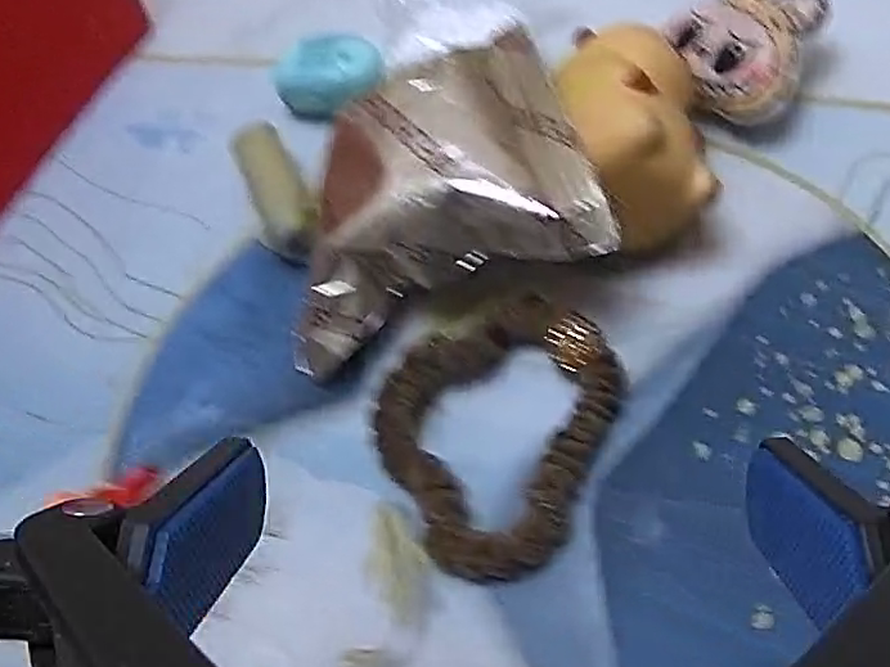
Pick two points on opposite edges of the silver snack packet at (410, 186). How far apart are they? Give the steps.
Actual size ~ 5.9 cm
Edge pixels: (369, 94), (453, 282)
Size in pixels = sqrt((453 - 369)**2 + (282 - 94)**2) = 206 px
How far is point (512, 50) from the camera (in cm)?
28.5
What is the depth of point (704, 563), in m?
0.220
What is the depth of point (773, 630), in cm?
20.7
